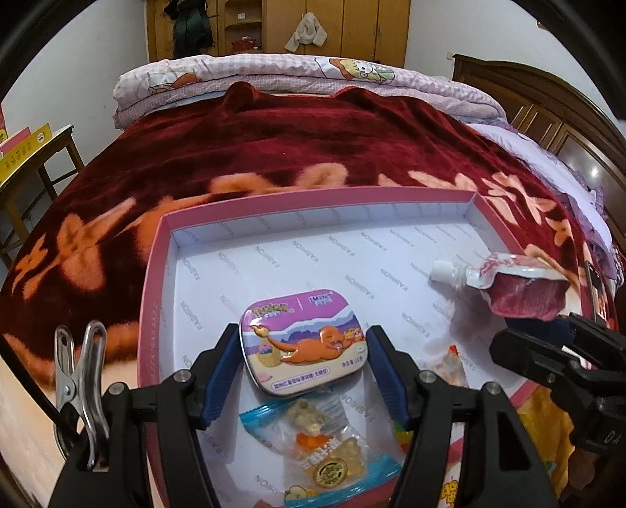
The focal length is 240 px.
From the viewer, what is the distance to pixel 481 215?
18.8 centimetres

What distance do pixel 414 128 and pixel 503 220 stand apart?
30.4 cm

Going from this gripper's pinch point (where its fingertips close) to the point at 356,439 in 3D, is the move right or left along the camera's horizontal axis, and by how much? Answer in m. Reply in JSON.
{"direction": "right", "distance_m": 0.025}

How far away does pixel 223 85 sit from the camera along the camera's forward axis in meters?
0.63

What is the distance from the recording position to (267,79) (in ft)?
2.12

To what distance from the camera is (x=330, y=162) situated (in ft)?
0.88

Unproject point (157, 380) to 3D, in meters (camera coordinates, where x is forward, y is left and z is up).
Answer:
(0.091, 0.070, -0.055)

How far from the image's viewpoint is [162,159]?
0.28m

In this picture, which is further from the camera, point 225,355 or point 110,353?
point 110,353

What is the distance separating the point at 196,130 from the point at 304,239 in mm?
344

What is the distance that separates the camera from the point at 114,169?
0.29 m

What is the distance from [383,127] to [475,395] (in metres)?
0.51

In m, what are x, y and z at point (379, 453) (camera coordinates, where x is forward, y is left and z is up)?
(0.088, -0.038, -0.092)

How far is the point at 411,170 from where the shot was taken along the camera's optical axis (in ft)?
0.94

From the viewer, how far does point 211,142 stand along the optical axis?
0.31 metres

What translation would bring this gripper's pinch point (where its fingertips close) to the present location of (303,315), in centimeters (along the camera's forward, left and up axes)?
(-1.6, 0.0, 1.2)

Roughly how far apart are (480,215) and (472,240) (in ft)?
0.10

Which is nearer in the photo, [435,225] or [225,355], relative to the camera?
[225,355]

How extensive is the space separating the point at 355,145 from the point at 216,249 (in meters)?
0.28

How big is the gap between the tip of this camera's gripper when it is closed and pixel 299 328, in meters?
0.02

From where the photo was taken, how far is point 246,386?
11.0 cm

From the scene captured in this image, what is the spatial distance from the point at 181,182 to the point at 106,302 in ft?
0.50

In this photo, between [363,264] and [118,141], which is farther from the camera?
[118,141]

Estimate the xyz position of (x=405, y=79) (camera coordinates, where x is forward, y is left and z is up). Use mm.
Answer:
(718, -440, 800)

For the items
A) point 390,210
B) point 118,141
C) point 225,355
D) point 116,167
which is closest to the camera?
point 225,355

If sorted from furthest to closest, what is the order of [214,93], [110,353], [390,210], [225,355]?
[214,93] > [390,210] > [110,353] > [225,355]

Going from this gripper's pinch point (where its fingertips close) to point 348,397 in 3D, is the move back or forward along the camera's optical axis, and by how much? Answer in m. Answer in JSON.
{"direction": "back", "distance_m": 0.021}
